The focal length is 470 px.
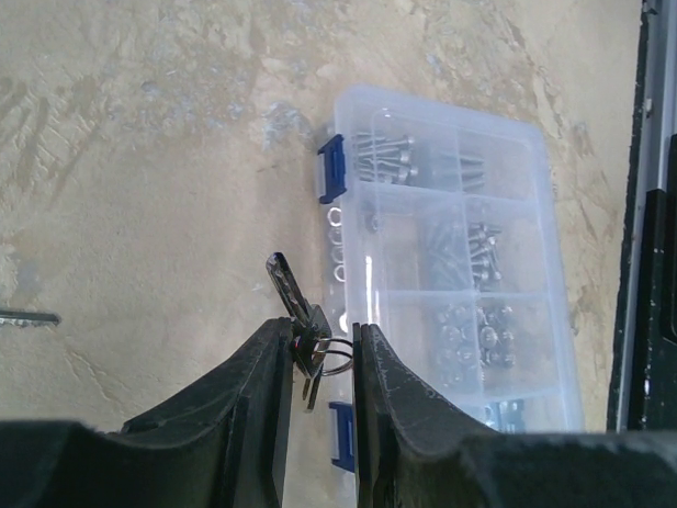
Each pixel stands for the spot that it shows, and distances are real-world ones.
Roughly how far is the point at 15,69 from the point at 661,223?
1.501 ft

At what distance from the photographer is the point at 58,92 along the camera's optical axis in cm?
20.5

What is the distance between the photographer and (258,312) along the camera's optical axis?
0.23 metres

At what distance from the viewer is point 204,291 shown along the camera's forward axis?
216mm

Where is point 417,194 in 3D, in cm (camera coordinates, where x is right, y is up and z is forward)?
(3.9, 2.9, 23.1)

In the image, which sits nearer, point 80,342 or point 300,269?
point 80,342

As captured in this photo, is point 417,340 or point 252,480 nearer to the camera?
point 252,480

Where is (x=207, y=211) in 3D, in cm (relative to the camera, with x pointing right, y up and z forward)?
(-6.1, 2.0, 22.4)

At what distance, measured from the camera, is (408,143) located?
0.23 m

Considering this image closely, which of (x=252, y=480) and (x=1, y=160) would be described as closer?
(x=252, y=480)

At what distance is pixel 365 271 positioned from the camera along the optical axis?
8.43 inches

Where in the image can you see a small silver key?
(291, 295)

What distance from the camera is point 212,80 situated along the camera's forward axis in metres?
0.24

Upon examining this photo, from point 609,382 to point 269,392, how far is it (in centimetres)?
31.8

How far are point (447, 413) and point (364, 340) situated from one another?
0.143 ft

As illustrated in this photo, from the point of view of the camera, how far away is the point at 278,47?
260 millimetres

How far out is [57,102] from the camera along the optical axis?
204 millimetres

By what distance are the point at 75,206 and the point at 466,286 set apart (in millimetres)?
181
